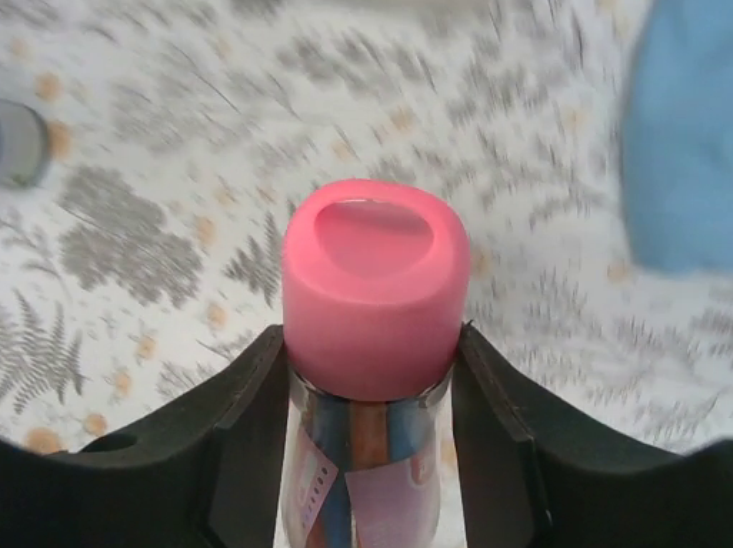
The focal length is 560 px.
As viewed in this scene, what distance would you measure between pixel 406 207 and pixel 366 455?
0.208 feet

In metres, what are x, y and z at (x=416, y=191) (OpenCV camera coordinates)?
(0.011, -0.019, 0.127)

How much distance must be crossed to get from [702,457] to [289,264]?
8.7cm

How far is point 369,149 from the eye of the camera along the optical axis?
0.345 metres

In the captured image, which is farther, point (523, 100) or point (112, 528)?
point (523, 100)

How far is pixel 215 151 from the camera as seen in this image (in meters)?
0.376

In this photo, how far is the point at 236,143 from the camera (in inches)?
14.59

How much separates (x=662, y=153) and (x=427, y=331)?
0.688 ft

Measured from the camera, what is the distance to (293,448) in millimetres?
155

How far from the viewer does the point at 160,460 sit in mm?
61

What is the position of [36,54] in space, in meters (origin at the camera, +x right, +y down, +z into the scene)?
(-0.242, -0.161, 0.411)

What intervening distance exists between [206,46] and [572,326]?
0.293 m

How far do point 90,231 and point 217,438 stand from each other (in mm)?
380

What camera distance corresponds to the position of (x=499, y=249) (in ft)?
1.076

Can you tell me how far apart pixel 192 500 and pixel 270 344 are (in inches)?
2.29

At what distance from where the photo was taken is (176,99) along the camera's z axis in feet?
1.249

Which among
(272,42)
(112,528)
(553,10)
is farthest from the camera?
(272,42)

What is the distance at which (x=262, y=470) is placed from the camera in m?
0.105

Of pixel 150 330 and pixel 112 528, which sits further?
pixel 150 330

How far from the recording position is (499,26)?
31.7 centimetres

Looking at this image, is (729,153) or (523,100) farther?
(523,100)

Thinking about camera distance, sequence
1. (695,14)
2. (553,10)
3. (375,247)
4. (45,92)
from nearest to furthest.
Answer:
1. (375,247)
2. (695,14)
3. (553,10)
4. (45,92)

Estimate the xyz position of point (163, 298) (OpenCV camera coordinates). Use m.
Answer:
(-0.142, 0.017, 0.396)
